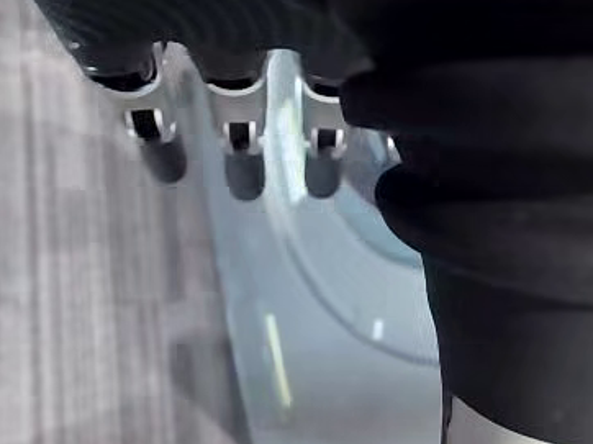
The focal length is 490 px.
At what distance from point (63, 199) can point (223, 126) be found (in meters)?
0.510

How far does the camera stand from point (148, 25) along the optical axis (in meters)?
0.103

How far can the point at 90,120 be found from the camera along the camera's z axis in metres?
0.663

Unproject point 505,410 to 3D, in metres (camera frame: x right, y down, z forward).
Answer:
(0.032, 0.029, 0.073)

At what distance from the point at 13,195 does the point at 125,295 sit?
0.170 metres

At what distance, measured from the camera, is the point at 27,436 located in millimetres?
503

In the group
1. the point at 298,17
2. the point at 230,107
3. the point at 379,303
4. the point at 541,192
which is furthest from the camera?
the point at 379,303

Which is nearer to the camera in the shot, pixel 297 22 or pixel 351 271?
pixel 297 22

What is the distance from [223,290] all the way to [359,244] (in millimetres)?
307

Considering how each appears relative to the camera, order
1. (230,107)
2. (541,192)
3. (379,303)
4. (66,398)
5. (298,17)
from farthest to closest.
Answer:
(66,398), (379,303), (230,107), (298,17), (541,192)

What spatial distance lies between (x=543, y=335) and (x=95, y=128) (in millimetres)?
679

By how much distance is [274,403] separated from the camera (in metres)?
0.554

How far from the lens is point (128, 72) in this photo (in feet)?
0.444

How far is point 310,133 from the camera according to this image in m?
0.164

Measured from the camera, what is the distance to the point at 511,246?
6.1 cm

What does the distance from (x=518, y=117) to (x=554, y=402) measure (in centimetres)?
4.0

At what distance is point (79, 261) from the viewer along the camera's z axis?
1.940ft

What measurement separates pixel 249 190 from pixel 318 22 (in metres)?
0.113

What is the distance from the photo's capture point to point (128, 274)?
61.1cm

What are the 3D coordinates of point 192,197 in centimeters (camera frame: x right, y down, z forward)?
(-14.3, -3.2, 68.8)

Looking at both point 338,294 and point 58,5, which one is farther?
point 338,294

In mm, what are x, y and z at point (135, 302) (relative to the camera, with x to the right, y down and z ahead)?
(-199, 99, 602)

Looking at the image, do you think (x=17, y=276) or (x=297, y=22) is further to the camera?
(x=17, y=276)
